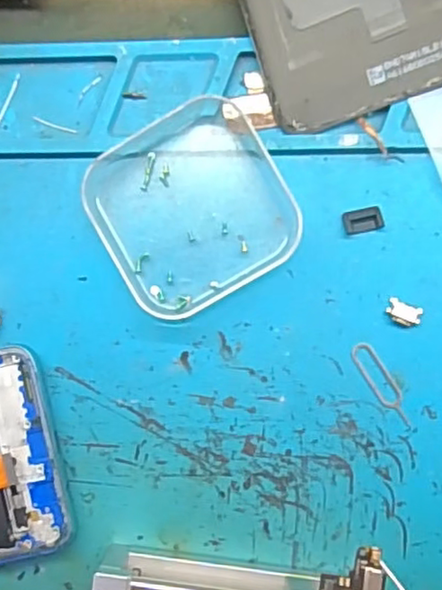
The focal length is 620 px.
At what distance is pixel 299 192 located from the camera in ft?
0.745

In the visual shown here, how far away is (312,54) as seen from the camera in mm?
226

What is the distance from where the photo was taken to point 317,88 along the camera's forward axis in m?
0.228

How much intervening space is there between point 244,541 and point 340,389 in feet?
0.210

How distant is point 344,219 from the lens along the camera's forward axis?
0.226 meters

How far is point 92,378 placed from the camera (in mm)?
222

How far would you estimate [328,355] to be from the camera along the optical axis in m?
0.224

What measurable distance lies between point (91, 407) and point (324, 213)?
110mm

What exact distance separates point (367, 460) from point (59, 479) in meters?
0.109

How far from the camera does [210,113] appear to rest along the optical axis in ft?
0.740

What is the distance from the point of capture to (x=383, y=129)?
22.6 cm

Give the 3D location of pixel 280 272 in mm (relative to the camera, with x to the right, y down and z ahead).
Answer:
(20, -7, 226)

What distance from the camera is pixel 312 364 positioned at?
0.734ft

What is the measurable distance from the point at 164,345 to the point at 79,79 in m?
0.104

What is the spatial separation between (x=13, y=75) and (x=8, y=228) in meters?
0.058

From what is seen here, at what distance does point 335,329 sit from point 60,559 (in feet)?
0.430

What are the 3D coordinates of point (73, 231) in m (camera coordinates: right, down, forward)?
(-0.056, -0.023, 0.225)

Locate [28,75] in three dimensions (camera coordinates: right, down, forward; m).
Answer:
(-0.073, -0.082, 0.229)
